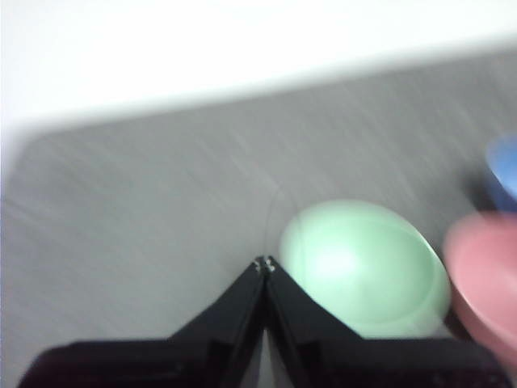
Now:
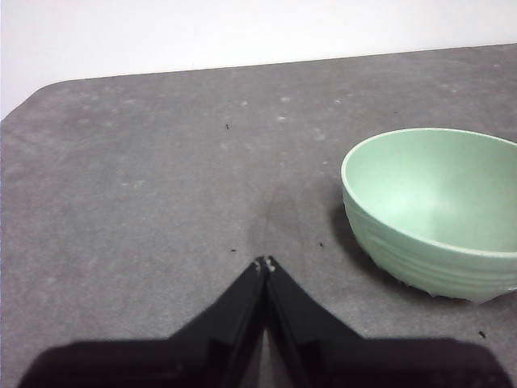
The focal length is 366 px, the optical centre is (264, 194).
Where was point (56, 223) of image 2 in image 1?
[73, 297]
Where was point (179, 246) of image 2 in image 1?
[172, 310]
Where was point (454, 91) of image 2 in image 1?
[382, 128]
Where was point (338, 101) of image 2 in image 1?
[287, 145]
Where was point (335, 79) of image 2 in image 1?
[285, 117]
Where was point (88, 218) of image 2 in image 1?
[97, 290]
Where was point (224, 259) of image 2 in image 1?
hidden
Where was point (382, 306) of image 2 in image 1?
hidden
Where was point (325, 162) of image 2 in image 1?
[278, 216]
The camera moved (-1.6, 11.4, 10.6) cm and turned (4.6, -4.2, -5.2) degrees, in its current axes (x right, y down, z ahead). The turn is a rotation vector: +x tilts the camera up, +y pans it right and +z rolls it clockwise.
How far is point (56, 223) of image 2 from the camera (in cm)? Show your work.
Match in image 1: (73, 297)
Lens distortion: small
Corrected for the turn = (73, 297) rotated by (-4.6, 4.2, 5.2) degrees = (92, 309)
Parallax in y = 309 − 223 = 86 px
Pixels from centre = 309 − 194 = 115 px
Depth = (focal length × move down − pixels from centre × move ahead) ÷ parallax = (366 × 11.4 − 115 × 10.6) ÷ 86 = (4172.4 − 1219) ÷ 86 = 2953.4 ÷ 86 = 34.3 cm
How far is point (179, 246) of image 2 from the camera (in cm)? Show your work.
Match in image 1: (172, 310)
Lens distortion: small
Corrected for the turn = (172, 310) rotated by (-4.6, 4.2, 5.2) degrees = (186, 333)
Parallax in y = 333 − 246 = 87 px
Pixels from centre = 333 − 194 = 139 px
Depth = (focal length × move down − pixels from centre × move ahead) ÷ parallax = (366 × 11.4 − 139 × 10.6) ÷ 87 = (4172.4 − 1473.4) ÷ 87 = 2699 ÷ 87 = 31.0 cm
